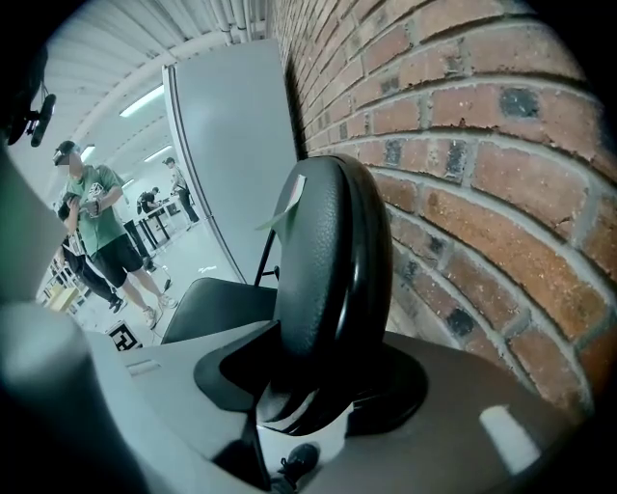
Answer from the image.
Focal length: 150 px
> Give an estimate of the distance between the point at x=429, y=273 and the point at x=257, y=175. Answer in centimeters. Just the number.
73.5
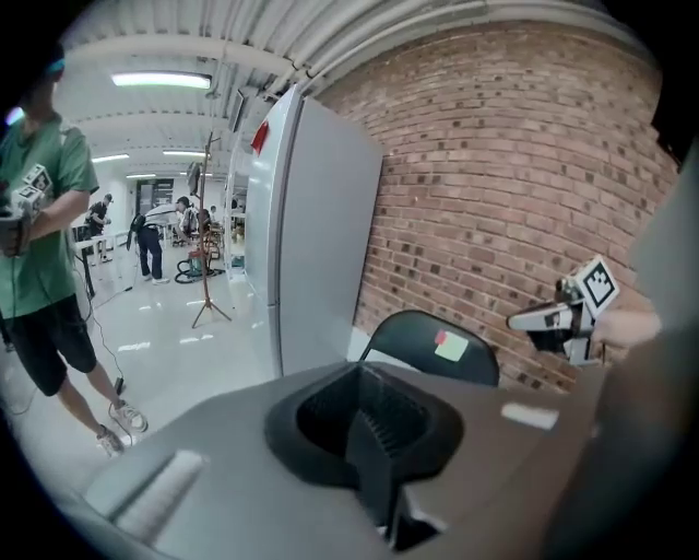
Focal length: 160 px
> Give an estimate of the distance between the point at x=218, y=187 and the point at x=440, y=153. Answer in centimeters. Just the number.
532.4
